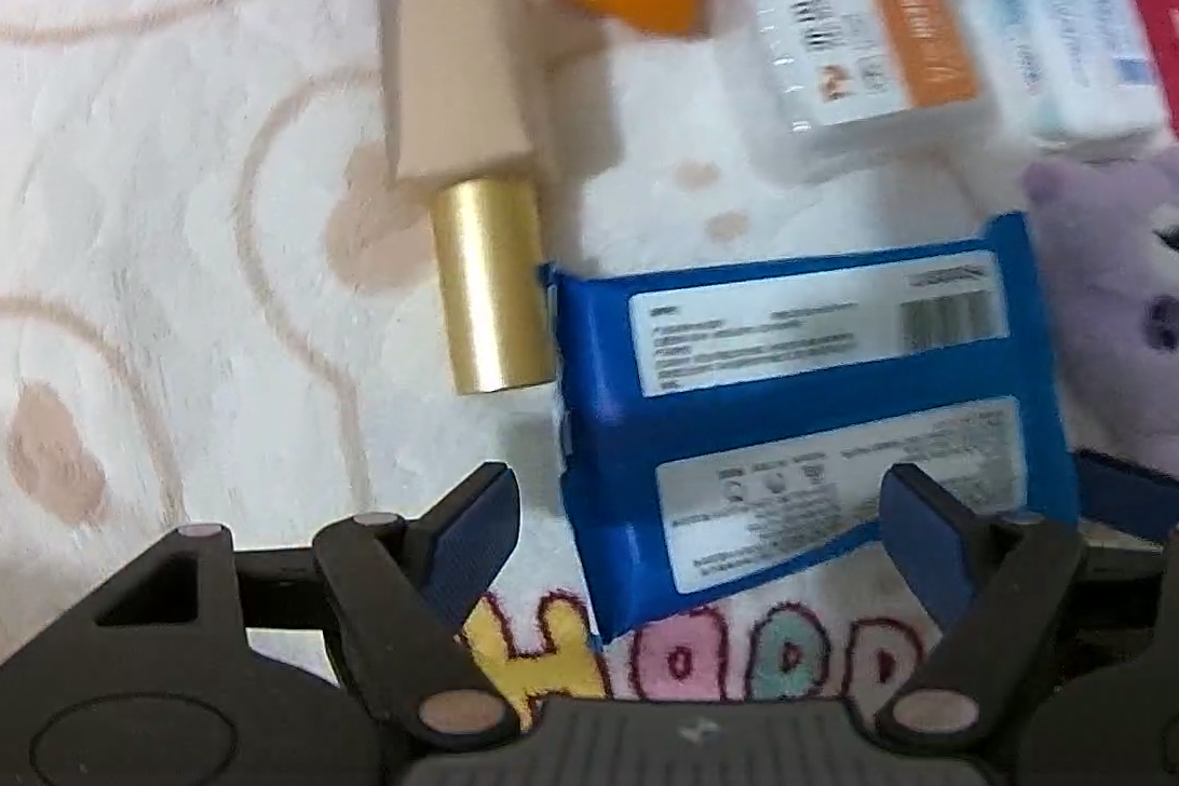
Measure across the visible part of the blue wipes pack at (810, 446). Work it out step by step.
Real span ≈ 6.3 cm
Opposite edges: (777, 261), (831, 558)
Span in pixels = √((831 - 777)² + (558 - 261)²) = 302 px
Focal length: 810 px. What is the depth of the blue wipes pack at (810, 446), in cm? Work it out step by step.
Distance from the camera = focal length × real span / span in pixels = 810 × 6.3 / 302 = 16.9 cm
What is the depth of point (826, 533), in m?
0.159
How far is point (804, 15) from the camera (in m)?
0.158
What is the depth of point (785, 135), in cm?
16.4
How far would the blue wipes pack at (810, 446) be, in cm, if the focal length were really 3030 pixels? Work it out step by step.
Distance from the camera = focal length × real span / span in pixels = 3030 × 6.3 / 302 = 63.2 cm
